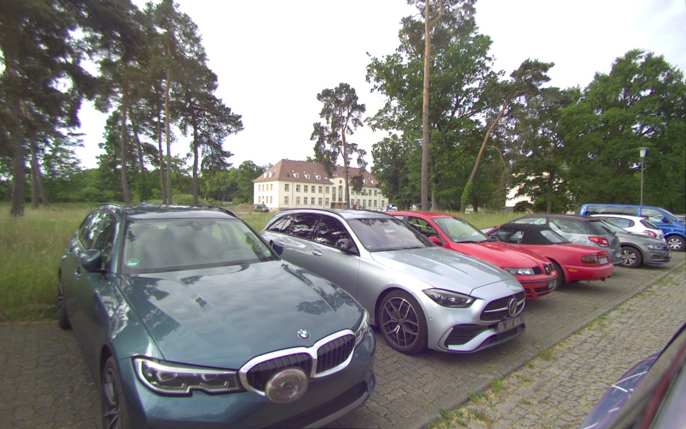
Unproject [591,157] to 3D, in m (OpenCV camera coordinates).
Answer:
(42.60, -8.61, 59.79)

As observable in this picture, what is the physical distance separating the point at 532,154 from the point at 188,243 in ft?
194

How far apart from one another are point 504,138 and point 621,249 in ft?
137

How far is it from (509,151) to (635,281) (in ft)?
139

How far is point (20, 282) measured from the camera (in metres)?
4.54

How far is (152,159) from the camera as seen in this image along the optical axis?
156ft

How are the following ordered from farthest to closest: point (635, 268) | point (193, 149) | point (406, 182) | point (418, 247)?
1. point (406, 182)
2. point (193, 149)
3. point (635, 268)
4. point (418, 247)

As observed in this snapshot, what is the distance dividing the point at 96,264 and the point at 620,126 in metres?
76.1

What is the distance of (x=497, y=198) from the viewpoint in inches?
1755

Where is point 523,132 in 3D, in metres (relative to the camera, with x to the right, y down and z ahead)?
(22.26, -9.05, 42.61)

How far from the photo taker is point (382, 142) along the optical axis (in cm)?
7892

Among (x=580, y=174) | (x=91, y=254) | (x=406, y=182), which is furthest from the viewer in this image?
(x=406, y=182)

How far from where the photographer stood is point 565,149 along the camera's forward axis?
54788mm

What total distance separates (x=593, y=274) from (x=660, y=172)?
64035 mm

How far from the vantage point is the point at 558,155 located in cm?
5341

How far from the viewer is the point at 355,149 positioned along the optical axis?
58.8m

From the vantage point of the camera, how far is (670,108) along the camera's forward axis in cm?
5371

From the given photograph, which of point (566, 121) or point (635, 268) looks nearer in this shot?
point (635, 268)

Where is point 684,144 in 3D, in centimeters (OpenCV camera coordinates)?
(5363, -976, 5492)

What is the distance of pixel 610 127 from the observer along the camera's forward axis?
2412 inches

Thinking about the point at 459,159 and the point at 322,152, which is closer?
the point at 459,159

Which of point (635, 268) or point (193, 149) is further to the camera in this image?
point (193, 149)

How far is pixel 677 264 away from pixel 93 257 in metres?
14.8
